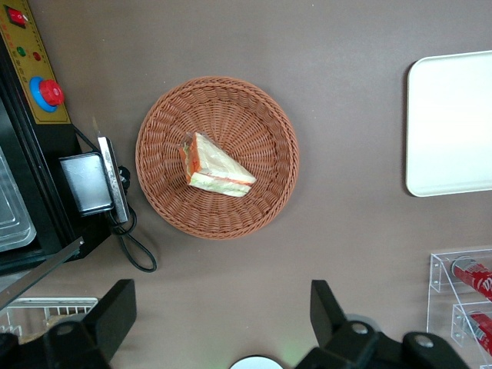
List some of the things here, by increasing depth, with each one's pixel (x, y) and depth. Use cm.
1. wrapped sandwich: [207, 167], 46.5 cm
2. black toaster oven: [40, 216], 46.7 cm
3. wicker basket: [244, 120], 55.4 cm
4. white tray: [450, 103], 56.4 cm
5. red soda can: [472, 273], 59.2 cm
6. clear acrylic rack: [450, 300], 66.2 cm
7. white wire basket: [26, 318], 66.2 cm

